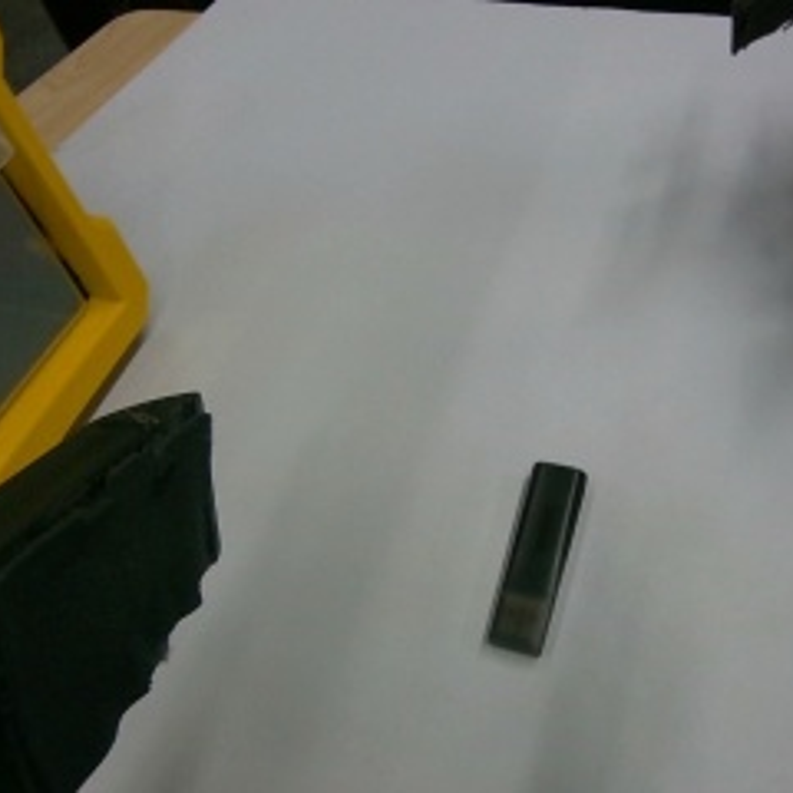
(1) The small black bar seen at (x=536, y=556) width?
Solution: Around 16 mm across.
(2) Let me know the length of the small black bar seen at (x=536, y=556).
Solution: It's about 60 mm long.
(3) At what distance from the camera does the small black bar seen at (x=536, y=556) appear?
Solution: Roughly 218 mm.
